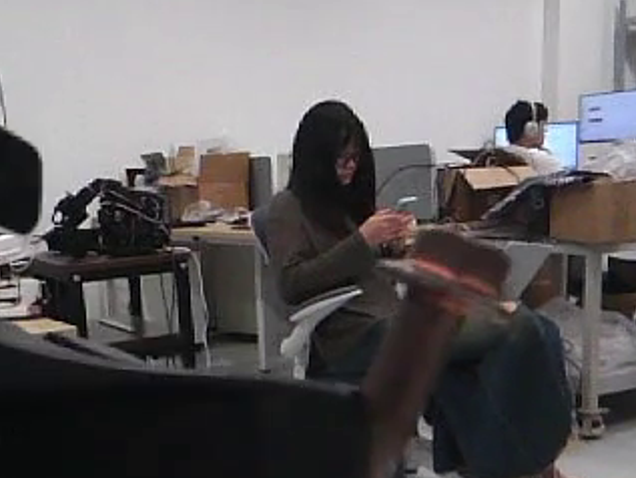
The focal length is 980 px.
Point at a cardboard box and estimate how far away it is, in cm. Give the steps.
Location: (223, 171)
Edges: (224, 153), (224, 209)
Size in the image = 209 - 153 = 56 px
Real size ≈ 28.8 cm
Depth = focal length · real size / size in the image = 980 · 28.8 / 56 = 504.0 cm
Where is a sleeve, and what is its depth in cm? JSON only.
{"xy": [313, 272], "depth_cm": 303.0}
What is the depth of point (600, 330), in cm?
360.2
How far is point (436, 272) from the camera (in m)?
0.141
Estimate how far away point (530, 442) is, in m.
2.725
